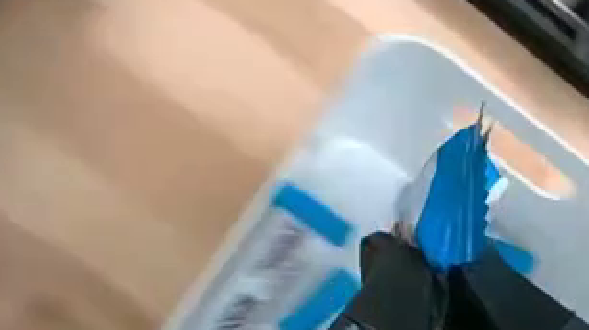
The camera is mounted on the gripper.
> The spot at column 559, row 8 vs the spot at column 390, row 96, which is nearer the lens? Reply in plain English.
The spot at column 390, row 96 sits closer.
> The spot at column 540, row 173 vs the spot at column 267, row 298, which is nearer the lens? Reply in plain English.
The spot at column 267, row 298 sits closer.
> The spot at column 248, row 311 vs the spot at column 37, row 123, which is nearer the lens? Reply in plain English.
The spot at column 248, row 311 sits closer.
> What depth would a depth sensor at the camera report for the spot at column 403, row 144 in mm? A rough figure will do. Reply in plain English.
Somewhere near 239 mm.
